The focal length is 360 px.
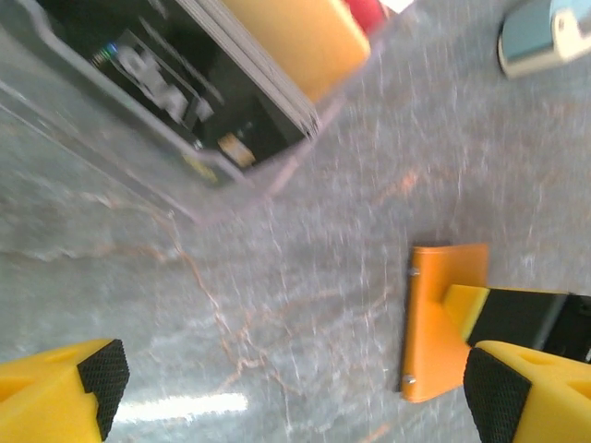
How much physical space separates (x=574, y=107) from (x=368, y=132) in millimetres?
325

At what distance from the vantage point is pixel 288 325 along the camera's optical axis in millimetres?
192

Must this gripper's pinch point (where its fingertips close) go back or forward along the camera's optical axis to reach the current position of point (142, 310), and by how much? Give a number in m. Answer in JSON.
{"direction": "forward", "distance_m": 0.055}

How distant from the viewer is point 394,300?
0.790 ft

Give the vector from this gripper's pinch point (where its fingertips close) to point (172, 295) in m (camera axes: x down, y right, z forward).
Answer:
(-0.003, -0.052, 0.061)

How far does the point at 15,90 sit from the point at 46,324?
0.081 m

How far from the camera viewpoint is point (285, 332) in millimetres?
191

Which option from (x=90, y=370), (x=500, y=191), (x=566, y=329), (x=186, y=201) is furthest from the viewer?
(x=500, y=191)

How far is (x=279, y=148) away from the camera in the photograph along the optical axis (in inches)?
4.90

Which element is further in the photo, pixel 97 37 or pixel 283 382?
pixel 283 382

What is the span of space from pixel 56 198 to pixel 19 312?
0.135ft

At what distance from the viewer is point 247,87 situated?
0.355ft

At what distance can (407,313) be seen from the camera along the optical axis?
0.250m

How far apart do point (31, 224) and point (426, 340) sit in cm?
23.3

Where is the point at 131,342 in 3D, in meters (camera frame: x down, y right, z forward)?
(0.049, -0.065, 0.147)

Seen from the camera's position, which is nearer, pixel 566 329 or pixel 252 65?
pixel 252 65

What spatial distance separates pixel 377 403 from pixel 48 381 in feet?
0.721

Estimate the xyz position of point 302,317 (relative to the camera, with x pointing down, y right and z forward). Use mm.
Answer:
(51, 6, 197)

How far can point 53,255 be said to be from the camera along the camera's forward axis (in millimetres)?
128

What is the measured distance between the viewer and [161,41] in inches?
3.93

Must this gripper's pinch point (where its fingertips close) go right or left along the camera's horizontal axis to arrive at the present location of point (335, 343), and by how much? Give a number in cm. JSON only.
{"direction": "right", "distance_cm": 2.5}

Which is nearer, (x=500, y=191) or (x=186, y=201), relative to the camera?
(x=186, y=201)

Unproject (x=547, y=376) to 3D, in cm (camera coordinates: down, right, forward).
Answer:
(3.0, 5.0, 7.0)

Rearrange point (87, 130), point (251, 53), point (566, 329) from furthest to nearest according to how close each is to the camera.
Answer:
point (566, 329)
point (87, 130)
point (251, 53)

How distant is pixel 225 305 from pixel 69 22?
0.122 meters

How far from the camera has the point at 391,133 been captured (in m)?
0.225

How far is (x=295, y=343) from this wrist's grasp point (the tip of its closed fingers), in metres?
0.107
